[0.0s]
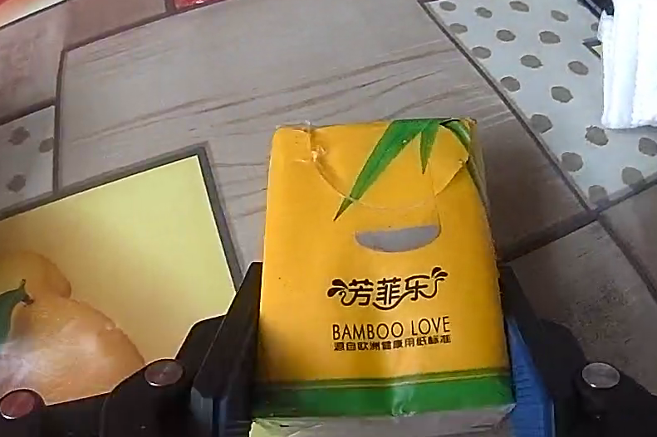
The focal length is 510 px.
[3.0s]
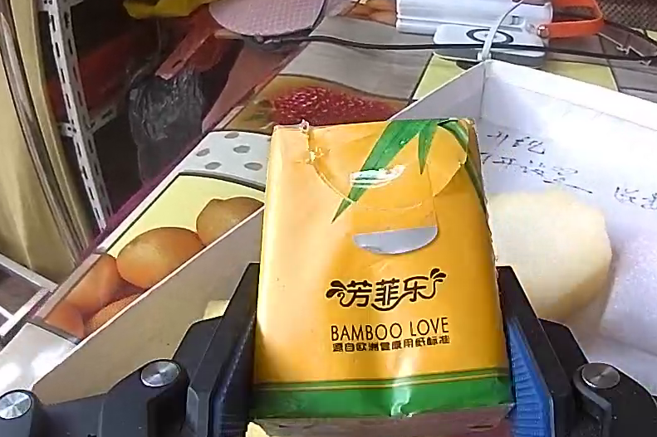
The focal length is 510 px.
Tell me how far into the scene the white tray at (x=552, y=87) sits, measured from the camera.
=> 28.8 centimeters
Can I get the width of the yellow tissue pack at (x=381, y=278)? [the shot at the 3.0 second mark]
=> 4.8 centimeters
